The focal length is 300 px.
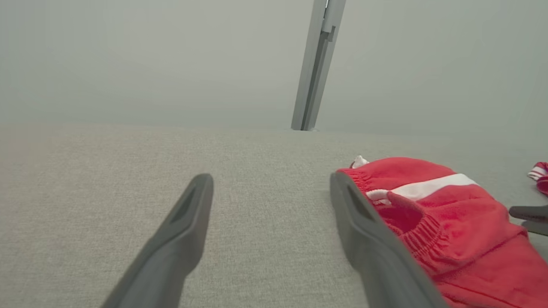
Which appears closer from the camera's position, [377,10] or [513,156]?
[513,156]

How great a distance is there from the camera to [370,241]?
76mm

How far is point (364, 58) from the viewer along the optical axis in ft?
2.19

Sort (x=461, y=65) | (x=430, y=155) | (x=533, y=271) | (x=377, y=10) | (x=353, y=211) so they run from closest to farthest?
(x=353, y=211) < (x=533, y=271) < (x=430, y=155) < (x=377, y=10) < (x=461, y=65)

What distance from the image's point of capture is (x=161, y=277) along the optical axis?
2.68 inches

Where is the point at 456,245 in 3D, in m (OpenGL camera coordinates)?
(0.135, -0.068, -0.219)

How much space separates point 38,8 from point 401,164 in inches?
25.71

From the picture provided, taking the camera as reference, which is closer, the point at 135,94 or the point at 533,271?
the point at 533,271

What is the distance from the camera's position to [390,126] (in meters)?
0.79

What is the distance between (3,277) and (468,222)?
0.35 m

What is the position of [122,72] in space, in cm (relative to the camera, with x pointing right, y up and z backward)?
(-31.2, 16.9, -60.1)

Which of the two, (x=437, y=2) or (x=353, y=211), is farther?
(x=437, y=2)

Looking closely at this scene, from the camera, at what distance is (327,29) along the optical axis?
0.61m

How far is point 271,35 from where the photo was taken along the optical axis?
24.10 inches

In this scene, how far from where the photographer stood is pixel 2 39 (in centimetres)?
52.4

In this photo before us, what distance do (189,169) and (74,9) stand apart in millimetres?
438

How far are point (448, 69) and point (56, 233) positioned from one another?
82.4 cm

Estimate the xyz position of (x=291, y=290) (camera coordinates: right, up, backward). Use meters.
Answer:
(0.012, -0.096, -0.213)

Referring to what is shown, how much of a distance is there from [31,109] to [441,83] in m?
0.95

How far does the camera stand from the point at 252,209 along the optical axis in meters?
0.28

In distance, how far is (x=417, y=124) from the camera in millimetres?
805

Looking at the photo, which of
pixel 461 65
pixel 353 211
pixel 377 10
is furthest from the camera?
pixel 461 65

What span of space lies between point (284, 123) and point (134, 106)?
34.7 centimetres
